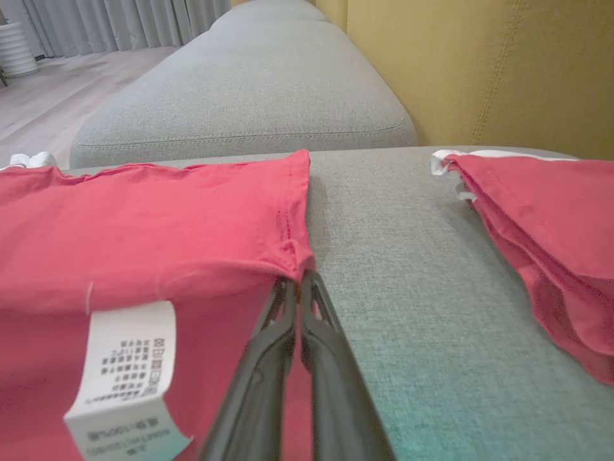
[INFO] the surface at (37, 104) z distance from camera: 1.824 m
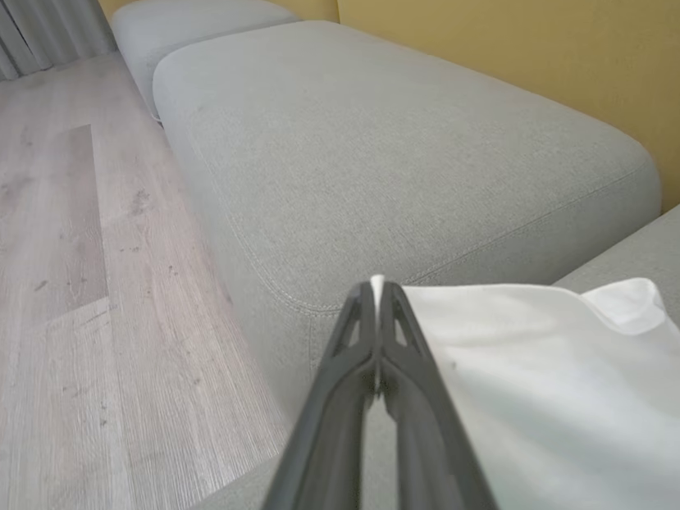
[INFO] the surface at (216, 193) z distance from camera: 0.553 m
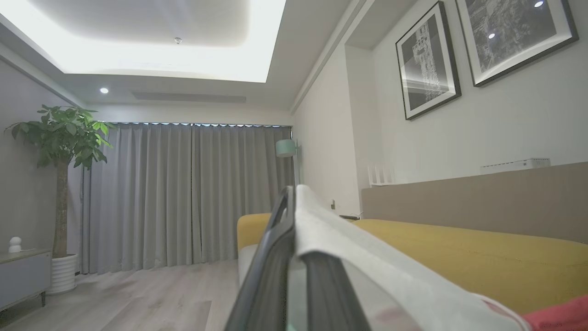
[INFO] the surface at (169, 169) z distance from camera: 3.233 m
